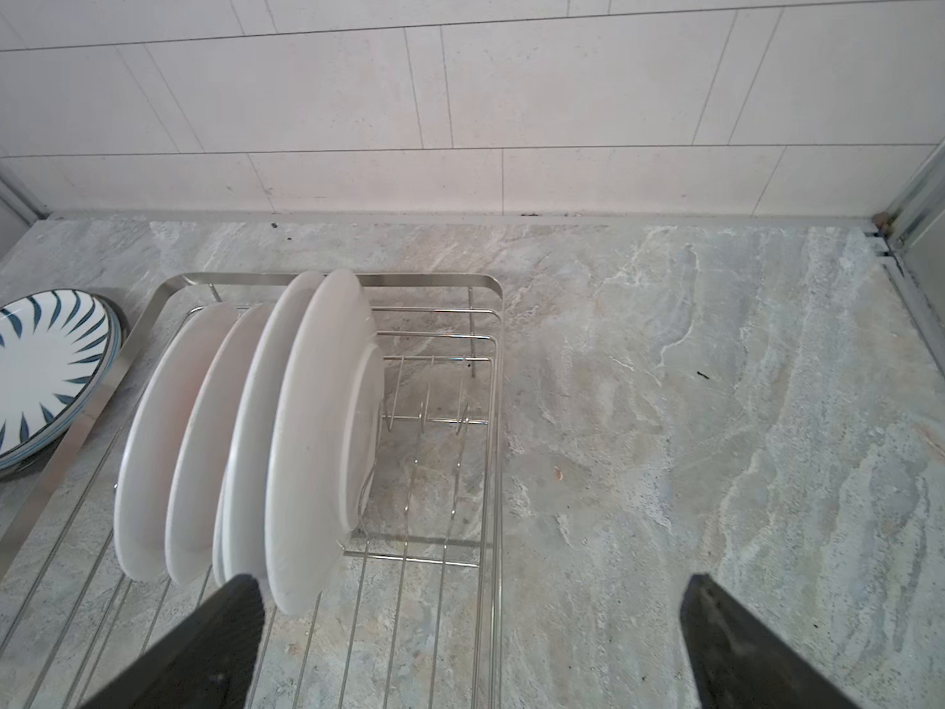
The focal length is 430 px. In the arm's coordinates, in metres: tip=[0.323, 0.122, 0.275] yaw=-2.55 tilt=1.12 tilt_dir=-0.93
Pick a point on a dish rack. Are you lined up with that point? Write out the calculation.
Dish rack: pixel (394, 640)
Where the gripper would land if lowered vertically: (505, 671)
Error right in the image ~ -0.080 m
Error up in the image ~ 0.017 m
Image right, in the arm's axes = (cos(yaw), sin(yaw)) = (cos(-2.55), sin(-2.55)) = (-0.830, -0.558)
Image up, in the arm's axes = (-sin(yaw), cos(yaw)) = (0.558, -0.830)
Move = error right * image right + error up * image up = -0.080 * (-0.830, -0.558) + 0.017 * (0.558, -0.830) = (0.076, 0.031) m
Target = tip + move = (0.323, 0.122) + (0.076, 0.031) = (0.399, 0.153) m
Distance to move = sqrt(0.076**2 + 0.031**2) = 0.082 m
Lined up (within 0.02 m)? 0.082 >= 0.02, so no
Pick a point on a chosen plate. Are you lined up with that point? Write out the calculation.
Chosen plate: pixel (158, 426)
Where the gripper would land if lowered vertically: (505, 671)
Error right in the image ~ -0.179 m
Error up in the image ~ 0.095 m
Image right, in the arm's axes = (cos(yaw), sin(yaw)) = (cos(-2.55), sin(-2.55)) = (-0.830, -0.558)
Image up, in the arm's axes = (-sin(yaw), cos(yaw)) = (0.558, -0.830)
Move = error right * image right + error up * image up = -0.179 * (-0.830, -0.558) + 0.095 * (0.558, -0.830) = (0.202, 0.021) m
Target = tip + move = (0.323, 0.122) + (0.202, 0.021) = (0.525, 0.143) m
Distance to move = sqrt(0.202**2 + 0.021**2) = 0.203 m
Lined up (within 0.02 m)? 0.203 >= 0.02, so no
